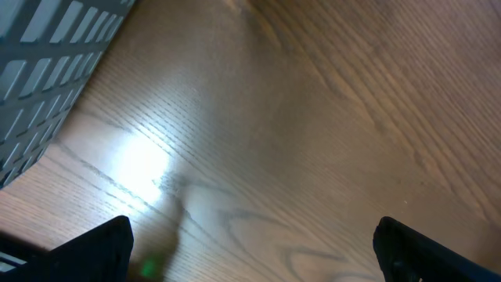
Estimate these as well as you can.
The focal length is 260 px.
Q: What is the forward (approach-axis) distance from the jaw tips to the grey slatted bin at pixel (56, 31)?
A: Approximately 91 millimeters.
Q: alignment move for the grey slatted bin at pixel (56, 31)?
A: Jog 115 millimeters to the left and 65 millimeters up.
